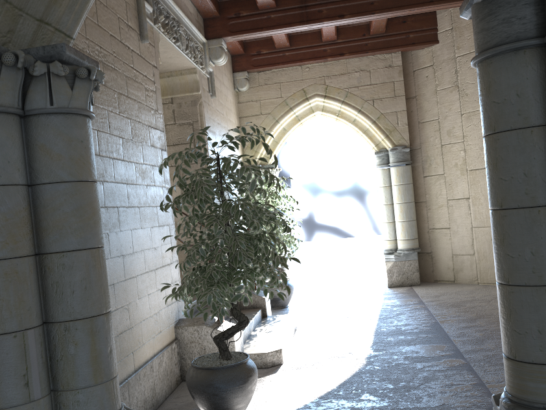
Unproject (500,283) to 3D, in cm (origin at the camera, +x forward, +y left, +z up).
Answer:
(182, -71, -25)

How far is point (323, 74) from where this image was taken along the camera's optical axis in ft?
24.4

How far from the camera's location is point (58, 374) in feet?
6.18

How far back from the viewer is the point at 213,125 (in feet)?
19.4

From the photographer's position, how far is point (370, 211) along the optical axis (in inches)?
362

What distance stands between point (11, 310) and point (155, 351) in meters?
1.86

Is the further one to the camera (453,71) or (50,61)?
(453,71)

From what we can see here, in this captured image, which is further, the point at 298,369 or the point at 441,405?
the point at 298,369

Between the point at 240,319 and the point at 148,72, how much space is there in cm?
188

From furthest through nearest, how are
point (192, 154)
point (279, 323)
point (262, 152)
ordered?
point (262, 152), point (279, 323), point (192, 154)

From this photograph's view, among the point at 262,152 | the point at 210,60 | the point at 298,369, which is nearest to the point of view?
the point at 298,369

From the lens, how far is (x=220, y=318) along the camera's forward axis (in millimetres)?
3018

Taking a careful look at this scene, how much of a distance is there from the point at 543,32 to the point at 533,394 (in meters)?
1.06

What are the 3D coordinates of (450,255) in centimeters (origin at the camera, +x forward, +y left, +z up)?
(719, -220, -63)

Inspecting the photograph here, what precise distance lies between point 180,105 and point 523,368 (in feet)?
14.4

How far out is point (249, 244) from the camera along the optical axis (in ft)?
10.1

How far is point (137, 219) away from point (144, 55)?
121cm

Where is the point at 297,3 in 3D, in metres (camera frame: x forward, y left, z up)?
(5.84, -0.25, 2.01)

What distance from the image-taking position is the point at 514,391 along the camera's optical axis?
5.85 feet

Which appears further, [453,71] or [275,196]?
[453,71]

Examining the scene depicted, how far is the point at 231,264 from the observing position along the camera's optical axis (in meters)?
2.97

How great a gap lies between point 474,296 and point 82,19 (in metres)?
5.28

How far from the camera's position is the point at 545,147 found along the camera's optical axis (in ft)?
5.55
